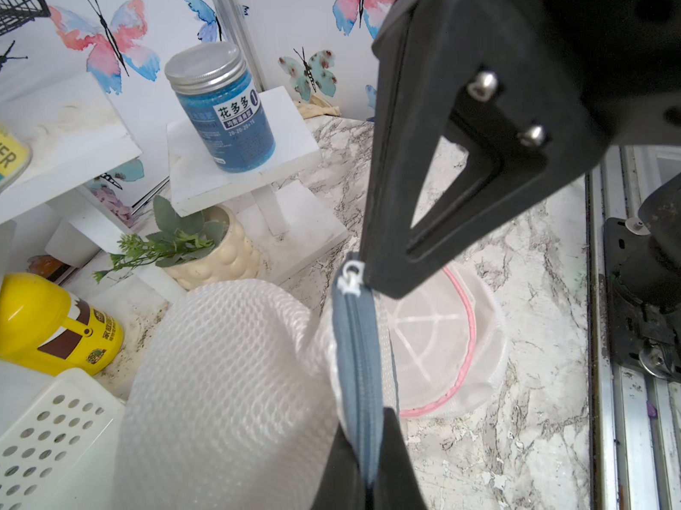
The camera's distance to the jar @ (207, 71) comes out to 224 millimeters.
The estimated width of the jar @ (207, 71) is 60 millimeters.
